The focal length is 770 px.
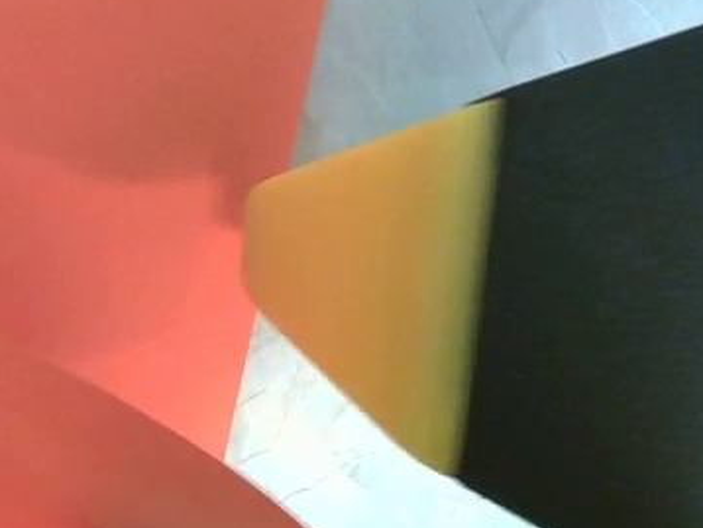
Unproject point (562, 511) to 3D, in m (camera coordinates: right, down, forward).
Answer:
(0.018, 0.022, 0.071)

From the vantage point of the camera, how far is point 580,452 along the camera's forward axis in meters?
0.070

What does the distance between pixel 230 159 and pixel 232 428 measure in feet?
0.154

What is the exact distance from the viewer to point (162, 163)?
11.8 centimetres

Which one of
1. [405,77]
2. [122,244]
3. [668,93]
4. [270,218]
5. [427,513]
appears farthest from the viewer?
[427,513]

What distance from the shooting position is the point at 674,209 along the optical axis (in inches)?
2.59

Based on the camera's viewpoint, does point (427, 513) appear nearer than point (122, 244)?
No

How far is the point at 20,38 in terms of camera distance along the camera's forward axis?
0.099 meters

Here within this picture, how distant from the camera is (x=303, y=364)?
0.145 m

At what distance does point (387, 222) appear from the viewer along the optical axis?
75 millimetres

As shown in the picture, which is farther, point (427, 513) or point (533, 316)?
point (427, 513)

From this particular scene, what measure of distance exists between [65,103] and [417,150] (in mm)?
58

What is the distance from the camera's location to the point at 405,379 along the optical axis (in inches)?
2.91

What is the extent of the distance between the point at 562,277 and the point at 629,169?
0.033ft

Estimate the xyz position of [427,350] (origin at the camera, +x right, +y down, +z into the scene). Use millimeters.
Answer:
(7, 8, 72)

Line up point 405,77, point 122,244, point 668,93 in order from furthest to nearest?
point 405,77
point 122,244
point 668,93

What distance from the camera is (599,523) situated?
0.231ft

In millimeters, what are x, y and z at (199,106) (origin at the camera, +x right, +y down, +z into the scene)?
(-24, -25, 122)

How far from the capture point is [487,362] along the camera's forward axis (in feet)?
0.232

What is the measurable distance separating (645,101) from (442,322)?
0.024m

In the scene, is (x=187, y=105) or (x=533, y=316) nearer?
(x=533, y=316)
